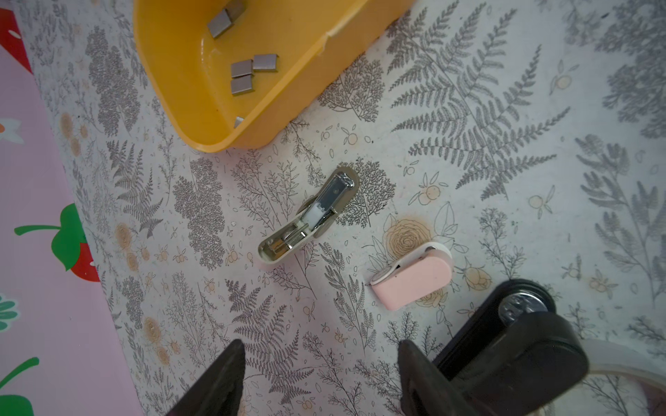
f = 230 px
Please identify which of the pink stapler and the yellow tray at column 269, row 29 is closest to the gripper fingertips.
The pink stapler
